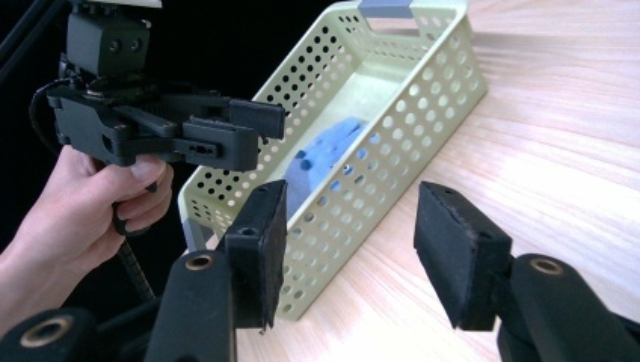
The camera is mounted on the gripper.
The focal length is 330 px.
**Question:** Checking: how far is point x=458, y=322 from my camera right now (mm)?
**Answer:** About 75 mm.

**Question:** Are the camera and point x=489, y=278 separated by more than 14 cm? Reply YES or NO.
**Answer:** NO.

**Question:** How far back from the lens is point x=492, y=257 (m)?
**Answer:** About 0.069 m.

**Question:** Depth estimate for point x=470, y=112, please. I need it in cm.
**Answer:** About 28.2 cm.

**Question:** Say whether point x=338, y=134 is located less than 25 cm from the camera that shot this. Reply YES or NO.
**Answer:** NO.

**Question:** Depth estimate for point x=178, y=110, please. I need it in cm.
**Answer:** About 23.4 cm.

